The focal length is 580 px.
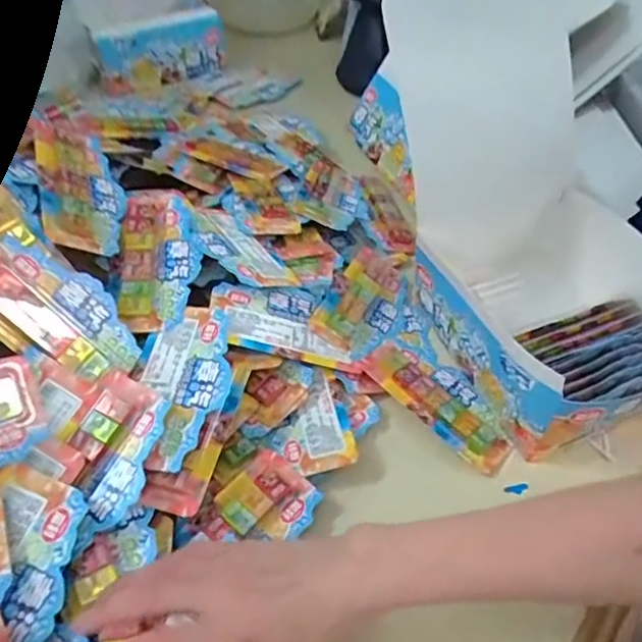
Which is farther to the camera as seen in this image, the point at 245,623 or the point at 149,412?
the point at 149,412

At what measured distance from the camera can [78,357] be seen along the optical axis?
43.7 cm

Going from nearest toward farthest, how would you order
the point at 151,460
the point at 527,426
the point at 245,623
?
the point at 245,623 < the point at 151,460 < the point at 527,426

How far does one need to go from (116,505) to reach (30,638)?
0.088 meters

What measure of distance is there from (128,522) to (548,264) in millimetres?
456

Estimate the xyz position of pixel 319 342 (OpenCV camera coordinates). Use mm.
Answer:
(-1, 20, 529)

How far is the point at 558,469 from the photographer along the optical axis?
0.485 meters

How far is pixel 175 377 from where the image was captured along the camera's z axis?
46.2 centimetres

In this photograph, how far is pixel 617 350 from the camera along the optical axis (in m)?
0.478

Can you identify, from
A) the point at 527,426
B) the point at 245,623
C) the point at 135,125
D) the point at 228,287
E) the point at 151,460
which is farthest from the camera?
the point at 135,125

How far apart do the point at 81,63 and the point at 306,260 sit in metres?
0.582

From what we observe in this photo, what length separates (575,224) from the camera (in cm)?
55.5

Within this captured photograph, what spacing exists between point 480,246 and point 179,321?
12.16 inches

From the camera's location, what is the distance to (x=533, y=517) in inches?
13.68

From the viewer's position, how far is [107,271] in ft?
1.675

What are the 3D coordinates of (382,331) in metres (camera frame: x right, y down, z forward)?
(0.061, 0.011, 0.569)

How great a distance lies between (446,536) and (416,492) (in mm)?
130

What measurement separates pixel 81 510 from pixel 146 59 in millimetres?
765

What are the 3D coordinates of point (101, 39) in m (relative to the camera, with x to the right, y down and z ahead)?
(-0.332, -0.426, 0.874)

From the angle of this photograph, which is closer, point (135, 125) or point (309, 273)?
point (309, 273)

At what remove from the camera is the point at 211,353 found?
474 mm

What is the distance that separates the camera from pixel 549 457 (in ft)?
1.600

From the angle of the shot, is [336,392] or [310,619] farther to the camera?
[336,392]
